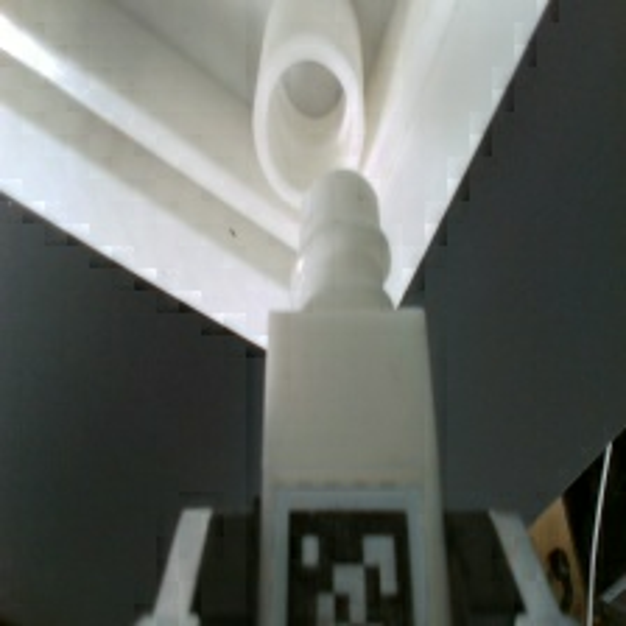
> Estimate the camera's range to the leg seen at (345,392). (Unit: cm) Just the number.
7.5
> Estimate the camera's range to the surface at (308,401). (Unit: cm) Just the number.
7.5
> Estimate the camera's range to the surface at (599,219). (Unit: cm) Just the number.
17.3
